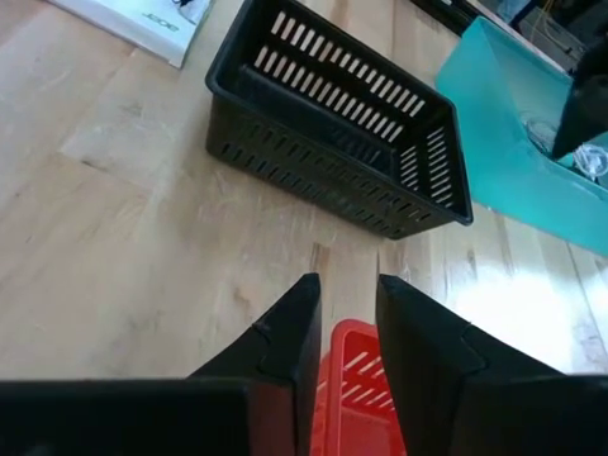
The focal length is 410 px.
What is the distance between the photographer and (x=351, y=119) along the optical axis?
0.30 meters

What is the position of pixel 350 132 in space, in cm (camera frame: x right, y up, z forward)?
(3.4, 7.0, 29.9)

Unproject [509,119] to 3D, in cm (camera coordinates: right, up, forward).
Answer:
(15.8, 8.3, 30.9)

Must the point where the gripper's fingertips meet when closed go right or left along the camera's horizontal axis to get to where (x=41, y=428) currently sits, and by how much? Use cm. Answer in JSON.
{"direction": "left", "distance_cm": 3.7}

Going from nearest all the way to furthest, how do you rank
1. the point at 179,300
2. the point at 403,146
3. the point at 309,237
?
the point at 179,300
the point at 309,237
the point at 403,146

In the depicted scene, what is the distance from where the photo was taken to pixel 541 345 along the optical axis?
29.0cm

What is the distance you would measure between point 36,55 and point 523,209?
361 millimetres

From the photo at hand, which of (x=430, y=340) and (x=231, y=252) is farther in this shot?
(x=231, y=252)

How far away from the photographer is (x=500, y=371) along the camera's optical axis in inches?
2.36

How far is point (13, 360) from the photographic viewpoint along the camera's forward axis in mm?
142

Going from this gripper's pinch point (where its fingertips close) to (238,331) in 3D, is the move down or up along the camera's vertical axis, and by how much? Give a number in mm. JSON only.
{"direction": "down", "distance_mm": 28}

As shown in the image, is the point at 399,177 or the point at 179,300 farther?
the point at 399,177

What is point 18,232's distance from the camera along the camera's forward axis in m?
0.16

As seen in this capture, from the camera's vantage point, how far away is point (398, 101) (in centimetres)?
28.5

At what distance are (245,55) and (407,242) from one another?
0.528 feet

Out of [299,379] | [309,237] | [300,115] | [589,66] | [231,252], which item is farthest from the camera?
[589,66]

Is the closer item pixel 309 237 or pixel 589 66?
pixel 309 237

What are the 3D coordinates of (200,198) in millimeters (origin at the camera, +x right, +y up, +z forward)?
(-52, 15, 211)

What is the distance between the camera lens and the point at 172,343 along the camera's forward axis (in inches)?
6.71

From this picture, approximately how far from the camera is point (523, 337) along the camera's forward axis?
0.933 ft

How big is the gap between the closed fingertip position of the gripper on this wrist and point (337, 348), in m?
0.04

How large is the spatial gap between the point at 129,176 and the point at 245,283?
74mm

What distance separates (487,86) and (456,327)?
0.33 metres

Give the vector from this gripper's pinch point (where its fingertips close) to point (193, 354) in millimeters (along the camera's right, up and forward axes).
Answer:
(-60, -34, 63)

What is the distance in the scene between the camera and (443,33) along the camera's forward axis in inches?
20.12

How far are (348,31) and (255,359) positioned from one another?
1.266ft

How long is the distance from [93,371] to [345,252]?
0.14 metres
